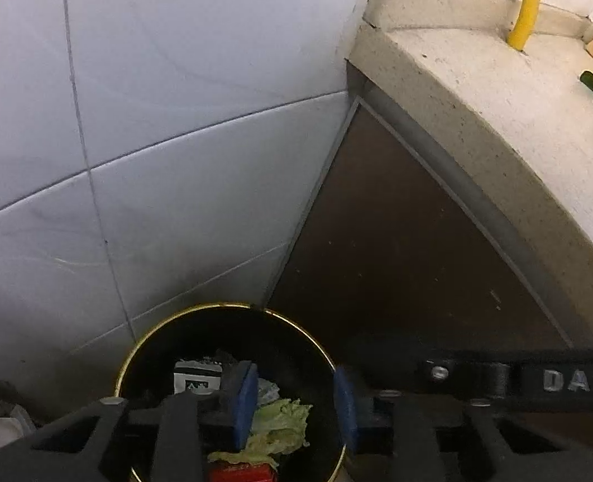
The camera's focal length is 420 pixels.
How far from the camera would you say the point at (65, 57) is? ~174 millimetres
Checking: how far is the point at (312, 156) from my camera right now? ~401 millimetres
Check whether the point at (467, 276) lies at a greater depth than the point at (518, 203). yes
